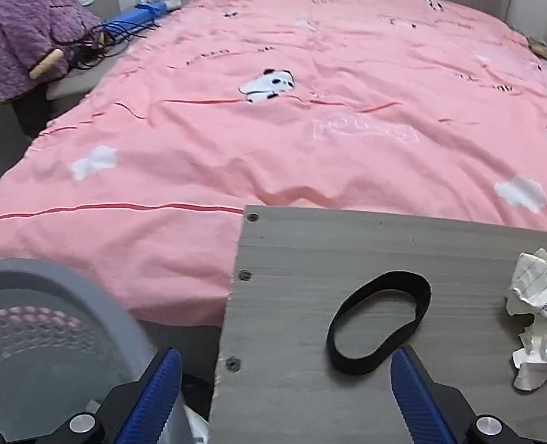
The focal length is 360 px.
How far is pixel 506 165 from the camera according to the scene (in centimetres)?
40.6

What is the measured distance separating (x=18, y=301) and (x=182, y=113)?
36.6 cm

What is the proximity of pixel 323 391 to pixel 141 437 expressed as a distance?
0.110 meters

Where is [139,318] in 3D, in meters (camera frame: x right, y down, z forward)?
(-0.138, 0.095, 0.339)

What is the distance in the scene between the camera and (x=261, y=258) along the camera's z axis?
22.3 cm

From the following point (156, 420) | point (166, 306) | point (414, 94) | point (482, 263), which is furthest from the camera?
point (414, 94)

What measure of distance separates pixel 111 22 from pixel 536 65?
1670mm

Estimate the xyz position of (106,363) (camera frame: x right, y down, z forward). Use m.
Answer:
(-0.128, 0.103, 0.234)

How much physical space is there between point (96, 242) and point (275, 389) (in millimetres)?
273

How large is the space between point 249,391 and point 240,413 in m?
0.013

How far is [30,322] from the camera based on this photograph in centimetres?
21.4

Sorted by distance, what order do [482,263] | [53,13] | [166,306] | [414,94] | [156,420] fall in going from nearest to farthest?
[156,420] < [482,263] < [166,306] < [414,94] < [53,13]

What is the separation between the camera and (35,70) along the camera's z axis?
85.4 cm

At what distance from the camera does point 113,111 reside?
52.4 cm

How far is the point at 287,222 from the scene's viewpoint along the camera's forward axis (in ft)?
0.801

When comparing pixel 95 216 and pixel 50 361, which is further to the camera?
pixel 95 216

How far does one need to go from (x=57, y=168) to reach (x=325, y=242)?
41.0 cm

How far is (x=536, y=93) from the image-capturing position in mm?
700

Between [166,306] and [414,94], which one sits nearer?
[166,306]

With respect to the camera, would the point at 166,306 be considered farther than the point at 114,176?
No

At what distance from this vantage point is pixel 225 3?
1.272 meters

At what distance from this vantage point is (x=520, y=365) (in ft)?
0.509

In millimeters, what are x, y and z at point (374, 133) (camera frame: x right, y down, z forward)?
(135, -123, 464)
